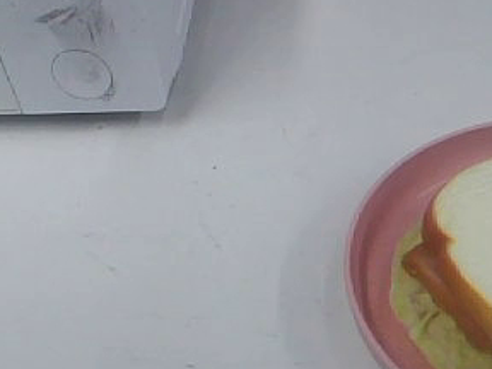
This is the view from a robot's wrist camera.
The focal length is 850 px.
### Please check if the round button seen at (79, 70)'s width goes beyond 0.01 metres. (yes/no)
yes

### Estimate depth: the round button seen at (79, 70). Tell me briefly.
Roughly 0.508 metres.

